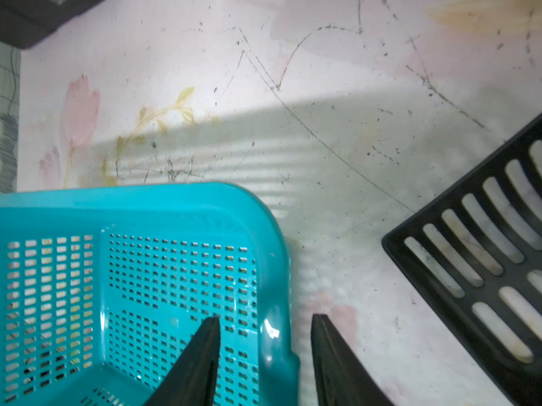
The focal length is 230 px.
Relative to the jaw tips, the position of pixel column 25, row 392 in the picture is lower.
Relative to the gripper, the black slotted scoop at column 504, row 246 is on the right.
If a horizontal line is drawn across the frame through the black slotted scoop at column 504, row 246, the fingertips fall below it.
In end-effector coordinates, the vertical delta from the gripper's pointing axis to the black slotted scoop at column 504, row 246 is 0.7 centimetres up.
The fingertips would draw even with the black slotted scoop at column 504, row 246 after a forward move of 4.3 centimetres.
